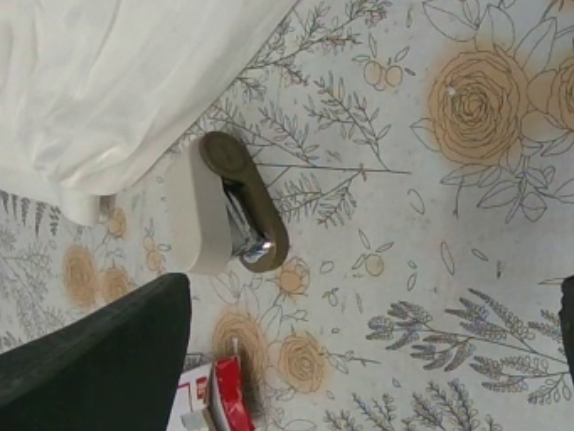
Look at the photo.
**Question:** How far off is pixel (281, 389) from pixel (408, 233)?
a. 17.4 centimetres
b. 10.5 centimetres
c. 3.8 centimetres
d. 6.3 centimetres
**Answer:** b

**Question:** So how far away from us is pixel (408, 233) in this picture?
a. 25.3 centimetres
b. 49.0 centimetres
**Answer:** a

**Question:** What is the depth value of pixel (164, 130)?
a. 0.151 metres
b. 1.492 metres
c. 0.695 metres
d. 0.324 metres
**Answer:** d

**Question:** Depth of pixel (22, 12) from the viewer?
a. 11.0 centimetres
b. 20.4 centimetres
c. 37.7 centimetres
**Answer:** c

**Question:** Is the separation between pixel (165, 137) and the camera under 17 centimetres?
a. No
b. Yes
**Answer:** a

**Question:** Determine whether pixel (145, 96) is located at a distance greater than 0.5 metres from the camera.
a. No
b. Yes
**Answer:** a

